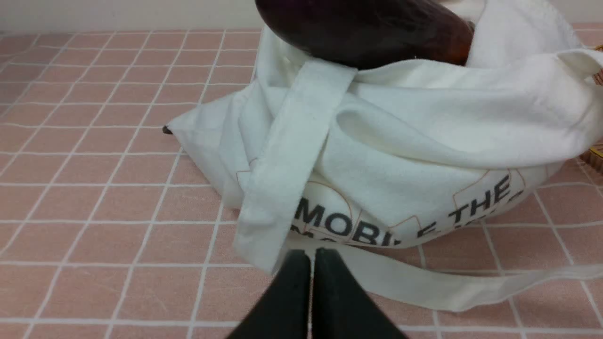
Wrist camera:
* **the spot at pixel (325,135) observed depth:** 170 mm
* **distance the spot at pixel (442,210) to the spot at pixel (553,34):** 97 mm
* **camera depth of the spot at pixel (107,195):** 316 mm
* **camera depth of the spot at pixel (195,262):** 274 mm
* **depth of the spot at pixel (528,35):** 189 mm
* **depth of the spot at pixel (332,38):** 191 mm
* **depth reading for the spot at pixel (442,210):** 174 mm
